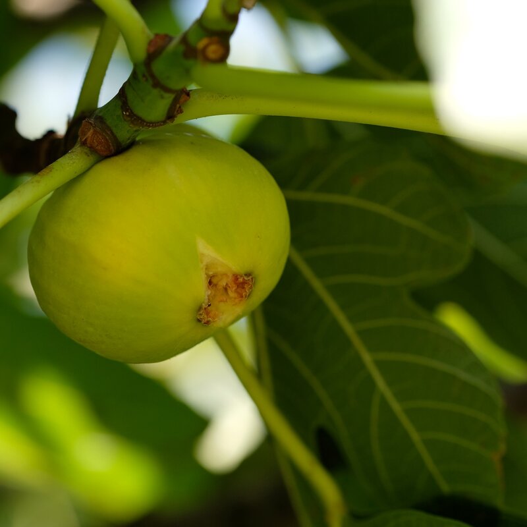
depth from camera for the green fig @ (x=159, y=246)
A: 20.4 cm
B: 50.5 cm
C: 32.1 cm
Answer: A: 20.4 cm
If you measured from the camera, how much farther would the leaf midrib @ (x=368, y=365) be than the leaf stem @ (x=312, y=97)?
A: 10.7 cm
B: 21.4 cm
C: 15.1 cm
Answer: A: 10.7 cm
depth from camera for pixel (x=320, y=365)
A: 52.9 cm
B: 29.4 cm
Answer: B: 29.4 cm
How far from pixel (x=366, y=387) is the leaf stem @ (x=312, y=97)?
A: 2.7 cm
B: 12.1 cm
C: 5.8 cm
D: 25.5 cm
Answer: B: 12.1 cm
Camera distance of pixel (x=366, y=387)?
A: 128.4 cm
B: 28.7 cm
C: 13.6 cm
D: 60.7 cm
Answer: B: 28.7 cm
